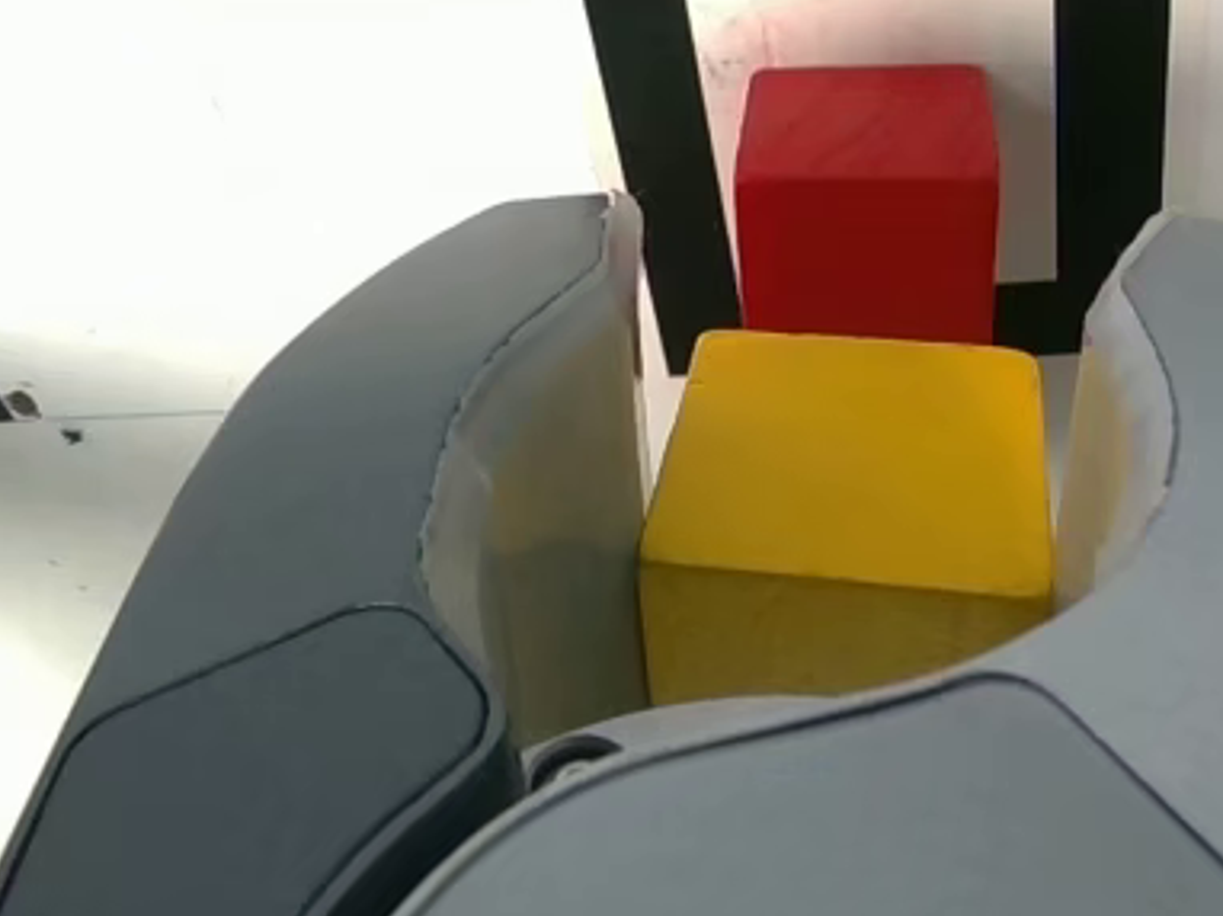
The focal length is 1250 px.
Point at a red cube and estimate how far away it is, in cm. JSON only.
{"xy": [866, 174], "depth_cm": 18.9}
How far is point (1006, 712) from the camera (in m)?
0.060
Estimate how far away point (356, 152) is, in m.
0.247
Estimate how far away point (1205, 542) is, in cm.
6.8
